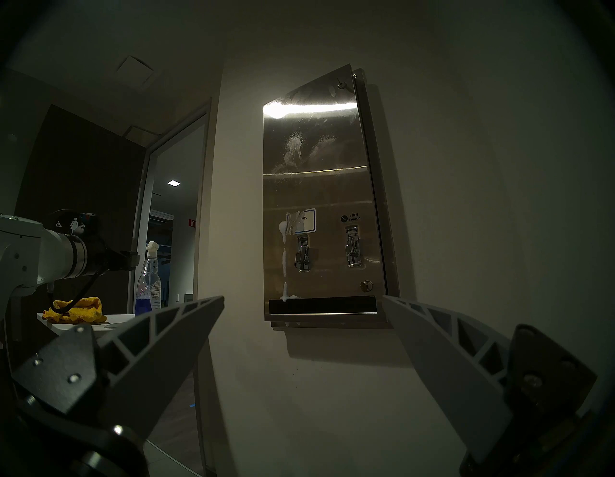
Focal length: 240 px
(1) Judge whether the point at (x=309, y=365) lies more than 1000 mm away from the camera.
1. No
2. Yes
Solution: 1. No
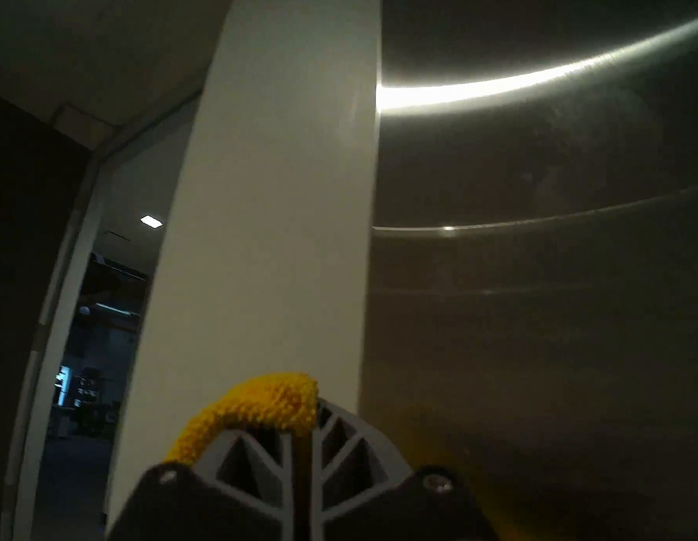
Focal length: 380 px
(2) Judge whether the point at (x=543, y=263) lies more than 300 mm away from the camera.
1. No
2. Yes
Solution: 1. No
